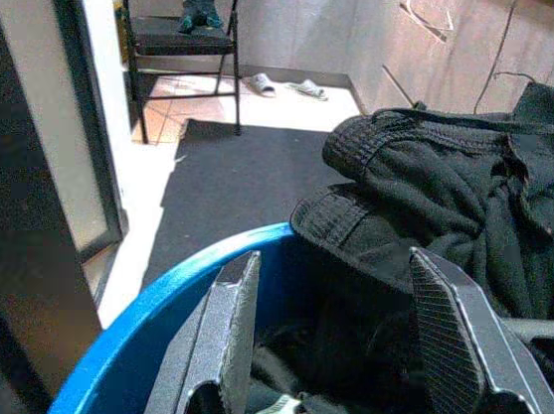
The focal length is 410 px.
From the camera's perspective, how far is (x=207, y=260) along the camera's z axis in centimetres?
21.6

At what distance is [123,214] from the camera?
3.648 feet

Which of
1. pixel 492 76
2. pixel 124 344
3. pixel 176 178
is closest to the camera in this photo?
pixel 124 344

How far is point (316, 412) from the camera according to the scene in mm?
221

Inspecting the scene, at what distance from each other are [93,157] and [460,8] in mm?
1068

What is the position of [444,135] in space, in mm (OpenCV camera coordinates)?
(97, -41, 234)

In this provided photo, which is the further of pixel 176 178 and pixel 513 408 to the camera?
pixel 176 178

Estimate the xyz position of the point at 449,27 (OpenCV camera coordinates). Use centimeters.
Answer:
(51.0, -53.3, 119.9)

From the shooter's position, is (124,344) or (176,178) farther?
(176,178)

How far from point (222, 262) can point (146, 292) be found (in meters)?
0.04

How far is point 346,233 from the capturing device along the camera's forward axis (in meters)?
0.22

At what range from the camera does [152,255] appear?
1.09 metres

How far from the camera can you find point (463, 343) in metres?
0.07

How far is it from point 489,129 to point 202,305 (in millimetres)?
221

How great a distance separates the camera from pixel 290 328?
0.885ft

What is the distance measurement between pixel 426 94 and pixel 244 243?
1240mm

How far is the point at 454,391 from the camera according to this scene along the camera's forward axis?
7.5 cm

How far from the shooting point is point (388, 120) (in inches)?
9.54

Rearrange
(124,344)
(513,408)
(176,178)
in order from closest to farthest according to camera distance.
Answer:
(513,408), (124,344), (176,178)

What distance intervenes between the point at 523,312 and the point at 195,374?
0.18m

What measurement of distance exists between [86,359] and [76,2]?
2.821 feet

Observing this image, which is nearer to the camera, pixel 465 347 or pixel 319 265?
pixel 465 347

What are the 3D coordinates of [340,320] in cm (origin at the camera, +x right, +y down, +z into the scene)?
(3.6, 6.5, 22.9)
